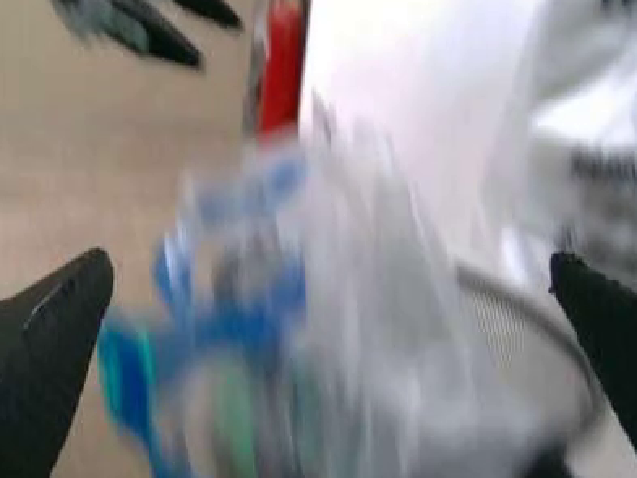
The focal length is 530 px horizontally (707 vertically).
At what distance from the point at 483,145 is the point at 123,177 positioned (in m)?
1.165

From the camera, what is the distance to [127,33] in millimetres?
349

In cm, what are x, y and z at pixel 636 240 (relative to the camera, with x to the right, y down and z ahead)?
(30.4, 0.2, 53.1)

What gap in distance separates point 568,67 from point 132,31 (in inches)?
17.66

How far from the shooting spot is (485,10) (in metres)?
0.742

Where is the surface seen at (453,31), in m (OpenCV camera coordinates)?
(0.194, -0.227, 0.795)

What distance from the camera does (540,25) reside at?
0.581m

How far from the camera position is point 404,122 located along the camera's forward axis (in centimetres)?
88.8

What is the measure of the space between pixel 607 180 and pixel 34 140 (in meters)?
1.746

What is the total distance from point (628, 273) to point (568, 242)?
6.5 centimetres

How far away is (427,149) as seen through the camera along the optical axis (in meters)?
0.844

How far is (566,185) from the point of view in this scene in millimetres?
581

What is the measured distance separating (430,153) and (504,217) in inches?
8.91

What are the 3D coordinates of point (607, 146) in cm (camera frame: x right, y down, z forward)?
(28.6, -6.9, 55.0)

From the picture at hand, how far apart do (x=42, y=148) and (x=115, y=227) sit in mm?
664

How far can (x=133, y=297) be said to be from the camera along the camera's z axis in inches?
37.06

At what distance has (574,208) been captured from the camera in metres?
0.576

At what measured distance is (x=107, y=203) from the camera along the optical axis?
4.464 ft
